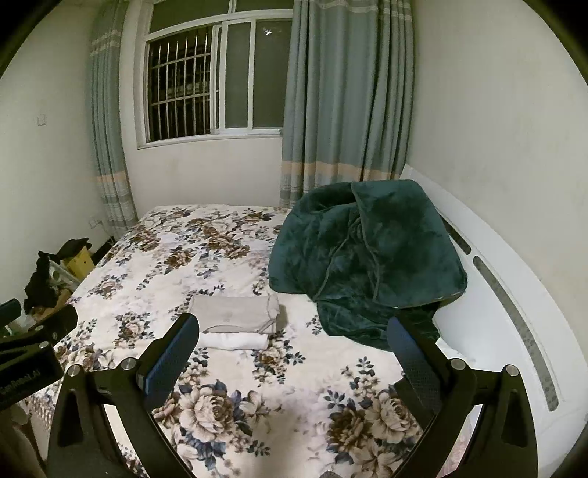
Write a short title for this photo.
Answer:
Robot gripper over a bed
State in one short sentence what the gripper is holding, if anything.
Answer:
The gripper isn't holding anything.
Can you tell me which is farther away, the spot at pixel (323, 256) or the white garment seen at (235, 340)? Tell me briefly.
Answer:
The spot at pixel (323, 256) lies farther out.
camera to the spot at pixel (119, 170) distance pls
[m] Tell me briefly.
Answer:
About 1.586 metres from the camera.
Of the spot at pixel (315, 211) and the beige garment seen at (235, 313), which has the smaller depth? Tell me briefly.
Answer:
Should be the beige garment seen at (235, 313).
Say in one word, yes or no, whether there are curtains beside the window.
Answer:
Yes
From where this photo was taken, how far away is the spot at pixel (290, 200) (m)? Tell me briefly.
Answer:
I'd say 1.684 metres.
